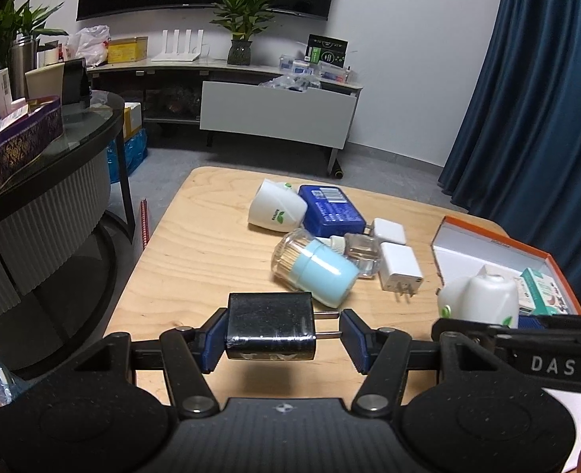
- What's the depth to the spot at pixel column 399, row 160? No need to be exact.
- Approximately 1660 millimetres
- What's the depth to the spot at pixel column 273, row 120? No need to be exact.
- Approximately 1090 millimetres
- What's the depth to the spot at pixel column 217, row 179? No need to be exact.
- Approximately 407 millimetres
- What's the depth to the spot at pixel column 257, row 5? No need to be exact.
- Approximately 977 millimetres
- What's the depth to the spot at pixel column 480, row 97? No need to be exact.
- Approximately 1186 millimetres
